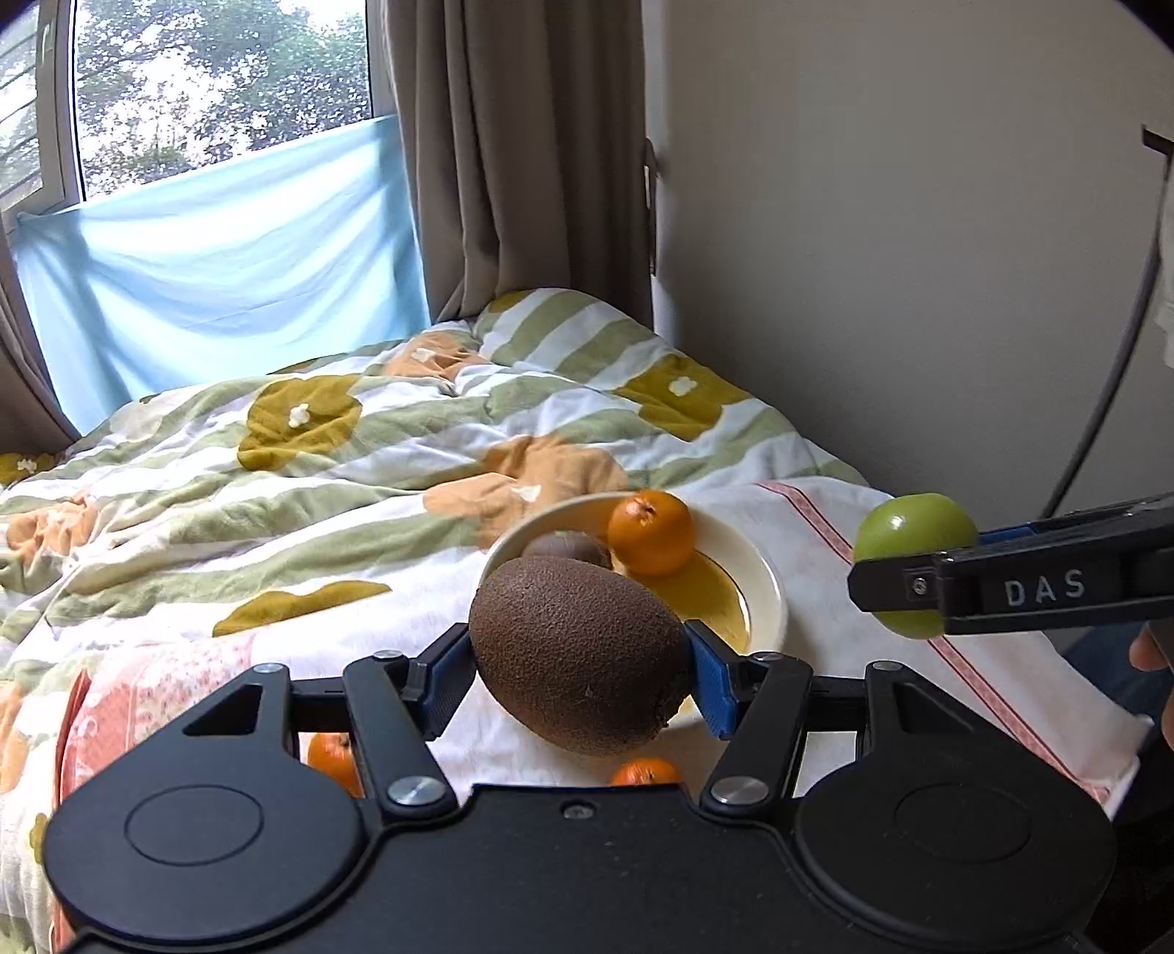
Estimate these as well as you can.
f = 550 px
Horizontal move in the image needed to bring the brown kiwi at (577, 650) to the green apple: right.
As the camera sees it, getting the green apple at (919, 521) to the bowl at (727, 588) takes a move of 0.018 m left, 0.050 m down and 0.197 m forward.
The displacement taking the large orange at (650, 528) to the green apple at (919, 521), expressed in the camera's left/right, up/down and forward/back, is 0.073 m right, 0.008 m up and 0.189 m back.
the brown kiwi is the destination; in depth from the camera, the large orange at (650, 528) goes closer
